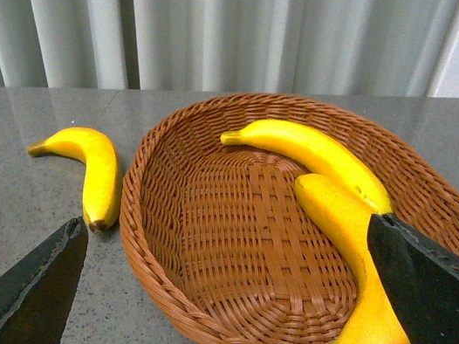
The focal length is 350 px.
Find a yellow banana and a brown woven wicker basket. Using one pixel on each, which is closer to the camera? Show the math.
Yellow banana: pixel (302, 142), depth ≈ 37.3 cm
Brown woven wicker basket: pixel (224, 249), depth ≈ 29.0 cm
Comparison: 29.0 < 37.3
Answer: brown woven wicker basket
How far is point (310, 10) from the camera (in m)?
0.593
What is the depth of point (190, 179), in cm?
37.0
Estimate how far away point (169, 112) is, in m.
0.549
